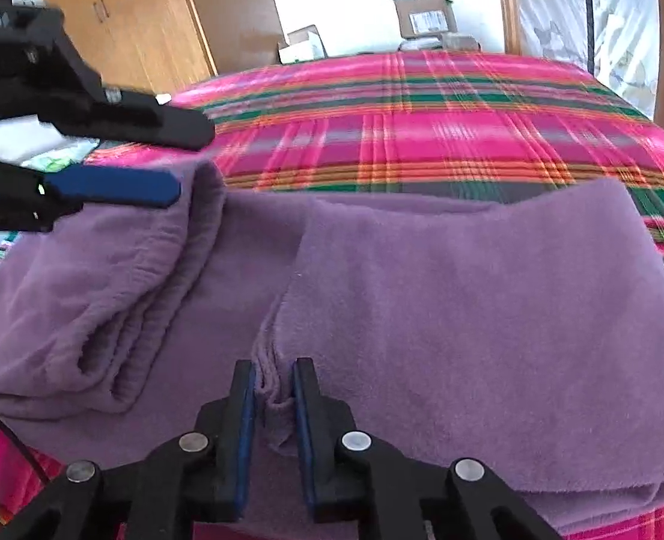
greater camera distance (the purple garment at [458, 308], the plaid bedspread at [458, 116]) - The plaid bedspread
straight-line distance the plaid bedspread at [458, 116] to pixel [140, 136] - 30.4 centimetres
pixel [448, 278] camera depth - 14.3 centimetres
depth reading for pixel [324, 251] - 15.9 centimetres
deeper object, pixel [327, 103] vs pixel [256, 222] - Pixel [327, 103]
